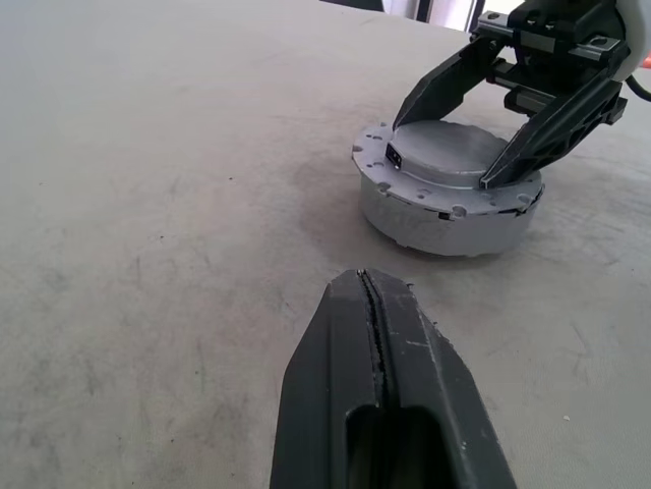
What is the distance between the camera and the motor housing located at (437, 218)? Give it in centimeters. 18.0
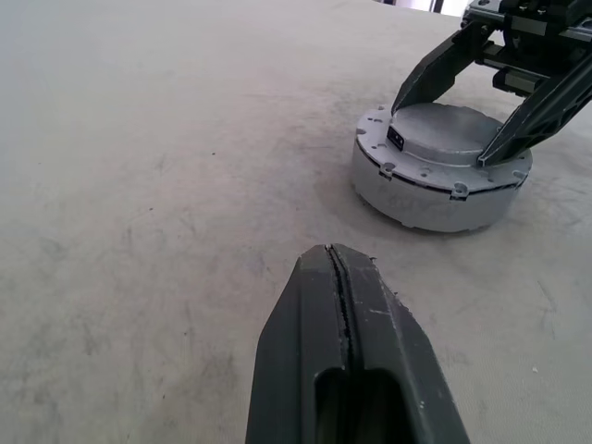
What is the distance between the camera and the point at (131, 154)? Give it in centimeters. 23.6
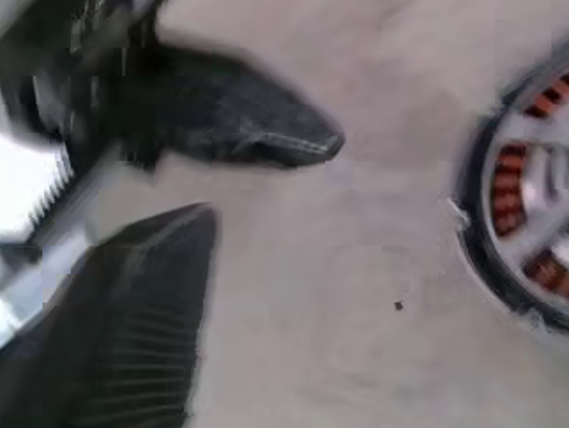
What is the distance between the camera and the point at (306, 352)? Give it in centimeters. 21.2
